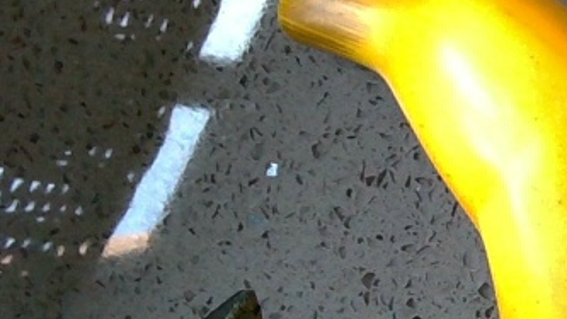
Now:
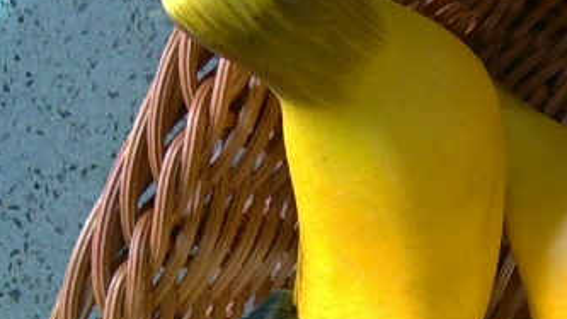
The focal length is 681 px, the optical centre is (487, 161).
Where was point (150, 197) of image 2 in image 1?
out of view
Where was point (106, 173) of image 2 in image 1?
out of view
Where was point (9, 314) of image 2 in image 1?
out of view
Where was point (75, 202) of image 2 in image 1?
out of view
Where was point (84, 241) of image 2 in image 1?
out of view
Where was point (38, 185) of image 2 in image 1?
out of view
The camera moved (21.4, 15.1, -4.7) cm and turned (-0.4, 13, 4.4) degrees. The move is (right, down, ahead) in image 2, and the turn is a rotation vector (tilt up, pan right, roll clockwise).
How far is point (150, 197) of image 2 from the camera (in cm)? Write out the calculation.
In image 1: out of view, so can't triangulate
Estimated depth ≈ 12.2 cm
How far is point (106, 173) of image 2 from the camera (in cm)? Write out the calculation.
In image 1: out of view, so can't triangulate
Estimated depth ≈ 18.4 cm
